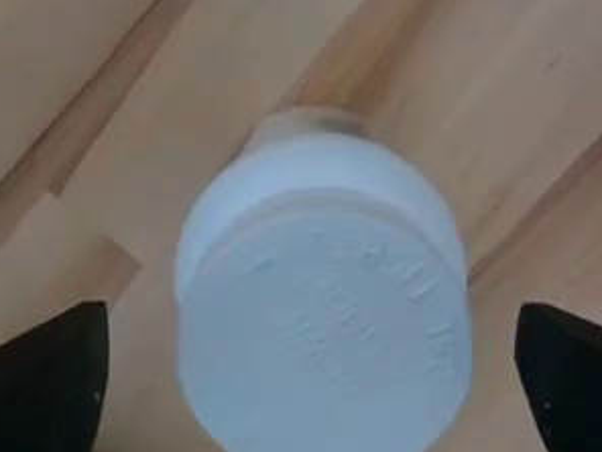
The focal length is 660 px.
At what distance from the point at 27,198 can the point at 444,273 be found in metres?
0.179

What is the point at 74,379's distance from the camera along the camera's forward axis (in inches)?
3.46

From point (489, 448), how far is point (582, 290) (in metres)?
0.073

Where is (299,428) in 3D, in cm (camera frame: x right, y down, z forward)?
(0.0, 3.5, 11.4)

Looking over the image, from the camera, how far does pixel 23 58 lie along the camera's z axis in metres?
0.223

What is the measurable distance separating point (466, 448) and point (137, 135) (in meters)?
0.175

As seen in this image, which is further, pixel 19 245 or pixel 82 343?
pixel 19 245

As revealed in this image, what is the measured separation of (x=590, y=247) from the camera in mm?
242

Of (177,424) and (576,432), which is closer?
(576,432)

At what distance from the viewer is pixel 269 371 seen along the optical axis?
11.1cm

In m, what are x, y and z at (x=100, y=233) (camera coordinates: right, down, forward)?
(-0.074, 0.003, 0.240)

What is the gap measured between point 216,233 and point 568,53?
16.1cm

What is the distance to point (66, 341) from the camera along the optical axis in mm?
86

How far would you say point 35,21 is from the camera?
0.220 m

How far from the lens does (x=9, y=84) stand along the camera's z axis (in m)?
0.225

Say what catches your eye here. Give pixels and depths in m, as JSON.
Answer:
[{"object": "white-capped bottle", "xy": [322, 310], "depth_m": 0.108}]

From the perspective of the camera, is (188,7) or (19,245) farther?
(19,245)

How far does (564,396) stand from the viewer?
0.096 meters
